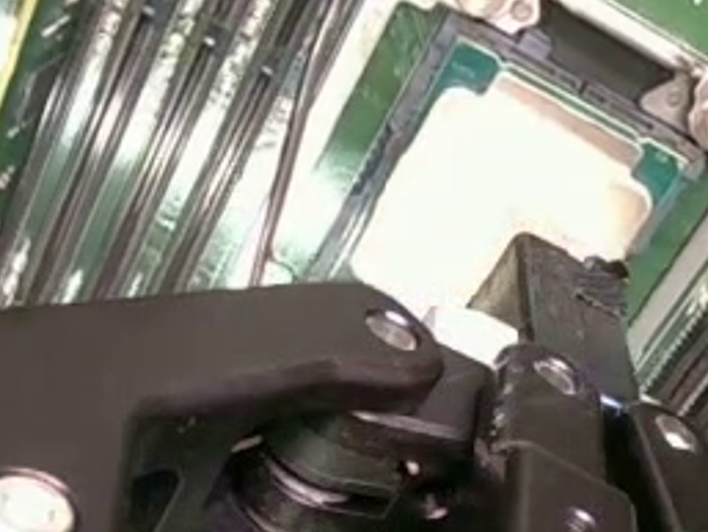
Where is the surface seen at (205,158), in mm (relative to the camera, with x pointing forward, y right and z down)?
(192, -25, -18)

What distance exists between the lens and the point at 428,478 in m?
0.11

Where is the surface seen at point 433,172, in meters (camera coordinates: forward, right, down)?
(0.185, 0.014, -0.015)

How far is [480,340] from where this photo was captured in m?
0.14

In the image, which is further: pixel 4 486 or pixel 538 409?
pixel 538 409

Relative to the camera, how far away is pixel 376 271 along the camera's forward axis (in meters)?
0.19

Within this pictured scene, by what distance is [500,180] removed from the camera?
0.604ft

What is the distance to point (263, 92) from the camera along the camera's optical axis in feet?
0.61

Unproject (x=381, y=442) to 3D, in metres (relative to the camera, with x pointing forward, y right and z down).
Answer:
(0.109, 0.003, 0.018)

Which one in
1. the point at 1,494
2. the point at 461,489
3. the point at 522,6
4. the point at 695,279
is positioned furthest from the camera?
the point at 695,279

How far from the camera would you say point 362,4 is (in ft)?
0.59

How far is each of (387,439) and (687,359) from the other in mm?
111

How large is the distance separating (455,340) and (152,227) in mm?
79

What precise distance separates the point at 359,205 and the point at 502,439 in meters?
0.09

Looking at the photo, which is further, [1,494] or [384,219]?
[384,219]

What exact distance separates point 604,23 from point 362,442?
94 mm

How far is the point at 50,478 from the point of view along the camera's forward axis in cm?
7.3

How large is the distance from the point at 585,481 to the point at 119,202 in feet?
0.39

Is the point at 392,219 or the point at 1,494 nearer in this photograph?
the point at 1,494

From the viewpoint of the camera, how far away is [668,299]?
0.653 ft

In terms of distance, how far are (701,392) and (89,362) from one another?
0.15 m

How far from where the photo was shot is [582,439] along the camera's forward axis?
0.11m

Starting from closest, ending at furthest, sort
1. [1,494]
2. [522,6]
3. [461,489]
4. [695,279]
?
[1,494], [461,489], [522,6], [695,279]
